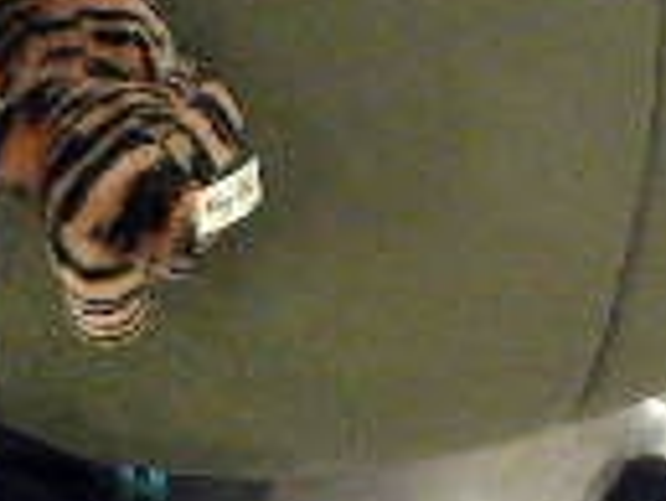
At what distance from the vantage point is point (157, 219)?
0.13 metres

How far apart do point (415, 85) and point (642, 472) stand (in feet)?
7.13

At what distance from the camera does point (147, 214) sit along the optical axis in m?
0.12

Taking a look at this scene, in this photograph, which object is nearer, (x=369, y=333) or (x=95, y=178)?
(x=95, y=178)

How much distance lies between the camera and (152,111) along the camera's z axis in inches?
5.11

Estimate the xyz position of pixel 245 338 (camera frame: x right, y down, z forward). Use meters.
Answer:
(-0.057, 0.058, 0.253)

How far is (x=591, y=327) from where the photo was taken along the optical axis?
1.207 ft

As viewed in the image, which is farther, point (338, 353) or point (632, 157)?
point (632, 157)

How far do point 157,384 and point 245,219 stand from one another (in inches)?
4.96

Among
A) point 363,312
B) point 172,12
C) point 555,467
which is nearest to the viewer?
point 172,12

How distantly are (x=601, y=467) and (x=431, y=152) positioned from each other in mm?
1848

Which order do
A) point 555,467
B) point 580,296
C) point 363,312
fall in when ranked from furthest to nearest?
1. point 555,467
2. point 580,296
3. point 363,312

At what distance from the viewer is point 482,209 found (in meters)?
0.28

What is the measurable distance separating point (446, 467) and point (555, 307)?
2.898 ft

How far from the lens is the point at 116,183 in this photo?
116mm

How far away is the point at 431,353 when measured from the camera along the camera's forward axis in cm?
30.2

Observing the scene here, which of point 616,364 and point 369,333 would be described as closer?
point 369,333

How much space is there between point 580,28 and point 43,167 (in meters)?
0.40

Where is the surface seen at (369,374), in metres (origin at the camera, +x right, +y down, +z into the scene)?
(0.025, 0.094, 0.290)

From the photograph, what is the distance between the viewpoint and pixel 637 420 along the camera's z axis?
136.3cm

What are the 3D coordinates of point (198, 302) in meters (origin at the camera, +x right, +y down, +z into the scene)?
(-0.082, 0.033, 0.237)

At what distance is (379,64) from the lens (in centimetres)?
22.7

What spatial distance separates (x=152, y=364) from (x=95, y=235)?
14.9 centimetres
